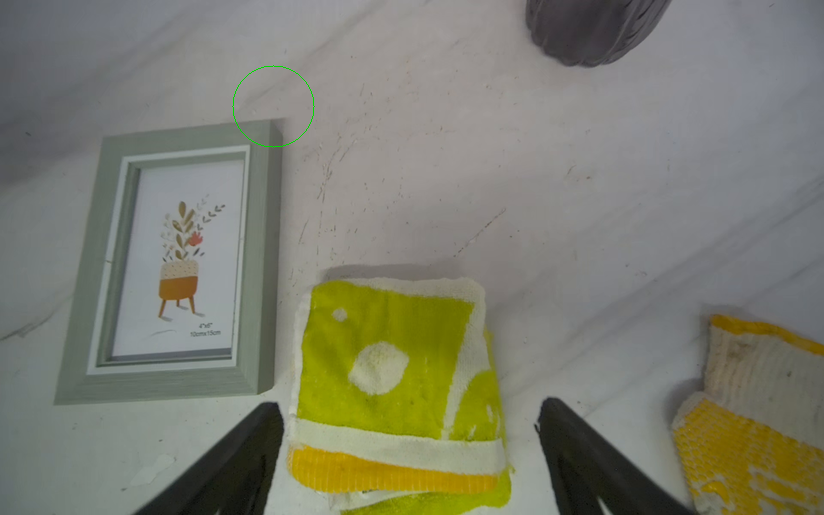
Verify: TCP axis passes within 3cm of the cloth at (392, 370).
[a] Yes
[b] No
b
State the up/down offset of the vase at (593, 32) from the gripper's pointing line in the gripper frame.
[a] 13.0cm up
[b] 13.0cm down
a
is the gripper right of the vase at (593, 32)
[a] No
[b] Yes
a
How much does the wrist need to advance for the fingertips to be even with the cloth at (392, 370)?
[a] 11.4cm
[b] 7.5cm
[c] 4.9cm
b
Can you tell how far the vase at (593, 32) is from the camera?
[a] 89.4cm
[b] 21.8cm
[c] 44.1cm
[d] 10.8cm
b
